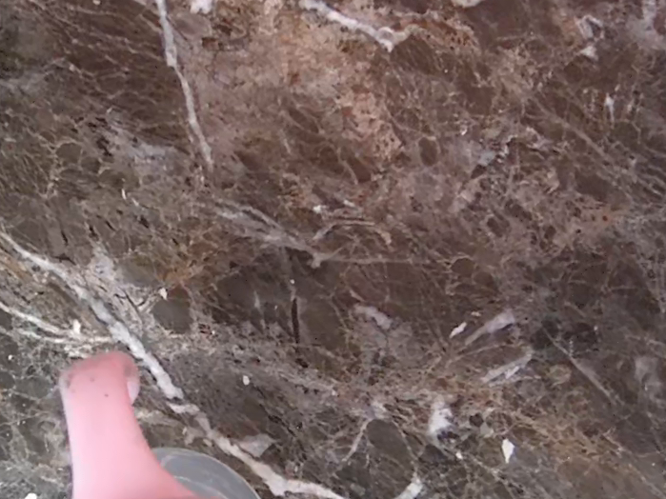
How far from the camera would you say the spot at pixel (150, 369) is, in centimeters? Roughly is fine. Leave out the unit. 24
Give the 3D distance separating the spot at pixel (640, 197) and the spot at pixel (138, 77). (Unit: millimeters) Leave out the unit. 212
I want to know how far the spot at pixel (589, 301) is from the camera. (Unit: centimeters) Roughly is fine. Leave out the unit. 30
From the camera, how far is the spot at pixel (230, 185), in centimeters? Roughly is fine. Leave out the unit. 26
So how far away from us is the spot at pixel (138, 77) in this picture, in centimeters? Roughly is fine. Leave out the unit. 26
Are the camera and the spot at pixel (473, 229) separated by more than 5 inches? Yes.
